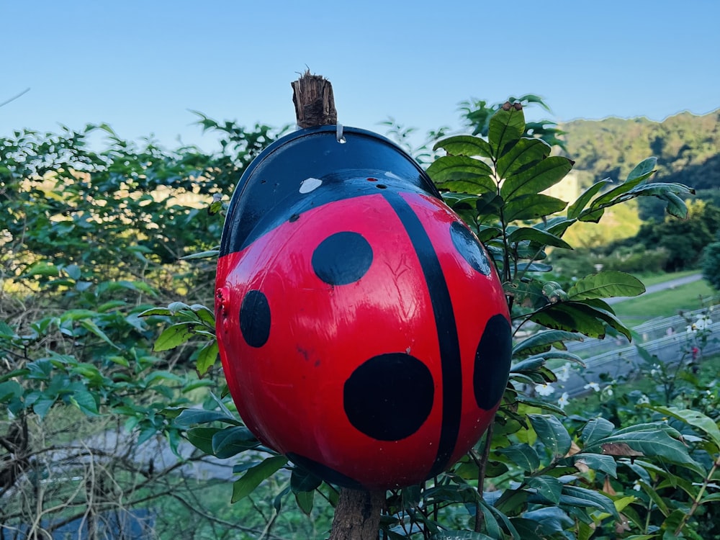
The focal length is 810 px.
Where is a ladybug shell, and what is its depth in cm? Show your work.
Location: (360, 325)
Endpoints: (291, 140), (420, 480)
Apparent span = √((420 - 291)² + (480 - 140)²) = 364 px
Real span ≈ 25.2 cm
Depth = focal length · real span / apparent span = 810 · 25.2 / 364 = 56.1 cm
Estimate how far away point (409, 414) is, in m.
0.543
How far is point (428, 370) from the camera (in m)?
0.543
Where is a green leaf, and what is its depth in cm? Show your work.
Location: (646, 444)
Endpoints: (586, 444), (701, 467)
Apparent span = √((701 - 586)² + (467 - 444)²) = 117 px
Real span ≈ 10.4 cm
Depth = focal length · real span / apparent span = 810 · 10.4 / 117 = 72.0 cm
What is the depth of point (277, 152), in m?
0.650
